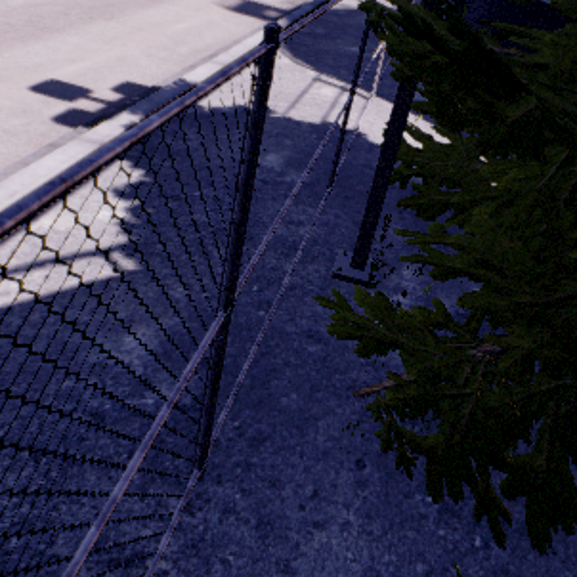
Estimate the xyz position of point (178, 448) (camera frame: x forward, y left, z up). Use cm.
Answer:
(482, 75, -115)

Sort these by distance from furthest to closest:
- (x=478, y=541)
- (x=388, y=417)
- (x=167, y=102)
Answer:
(x=167, y=102), (x=478, y=541), (x=388, y=417)

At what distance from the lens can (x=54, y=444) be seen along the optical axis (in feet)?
15.5

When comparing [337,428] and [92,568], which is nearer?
[92,568]

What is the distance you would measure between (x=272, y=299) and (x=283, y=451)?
77.5 inches

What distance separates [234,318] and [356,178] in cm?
417

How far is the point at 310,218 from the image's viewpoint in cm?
809

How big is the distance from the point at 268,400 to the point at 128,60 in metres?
9.41

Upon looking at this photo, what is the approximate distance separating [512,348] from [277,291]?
3.08 m

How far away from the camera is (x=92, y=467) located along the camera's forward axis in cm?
461

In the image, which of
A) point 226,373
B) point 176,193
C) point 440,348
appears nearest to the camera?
point 440,348

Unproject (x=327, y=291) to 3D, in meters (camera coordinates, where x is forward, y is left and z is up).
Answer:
(6.78, -0.48, -0.01)

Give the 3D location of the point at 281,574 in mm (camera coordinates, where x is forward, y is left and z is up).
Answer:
(4126, -6, -1797)

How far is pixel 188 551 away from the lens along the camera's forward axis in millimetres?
4185

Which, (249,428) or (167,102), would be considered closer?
(249,428)

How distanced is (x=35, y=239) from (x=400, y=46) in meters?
5.10

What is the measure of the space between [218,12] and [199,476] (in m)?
16.2

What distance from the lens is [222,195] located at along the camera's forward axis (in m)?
8.40

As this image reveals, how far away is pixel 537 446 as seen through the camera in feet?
12.0

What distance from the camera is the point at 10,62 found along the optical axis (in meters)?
11.1

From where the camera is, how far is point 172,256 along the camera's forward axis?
7417 mm

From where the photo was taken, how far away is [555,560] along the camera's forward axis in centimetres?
441

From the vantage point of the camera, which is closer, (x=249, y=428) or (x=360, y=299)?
(x=360, y=299)
